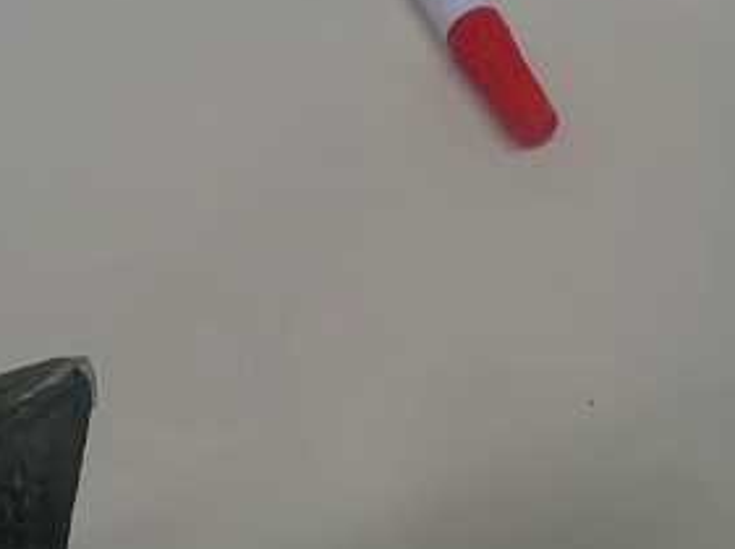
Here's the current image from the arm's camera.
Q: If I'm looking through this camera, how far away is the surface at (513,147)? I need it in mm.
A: 232 millimeters.
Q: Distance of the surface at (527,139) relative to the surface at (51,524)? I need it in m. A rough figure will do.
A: 0.16 meters.
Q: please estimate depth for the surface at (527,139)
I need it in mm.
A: 226 millimeters.
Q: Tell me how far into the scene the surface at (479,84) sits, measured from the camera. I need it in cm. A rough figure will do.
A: 23 centimeters.
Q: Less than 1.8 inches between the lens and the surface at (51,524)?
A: No.
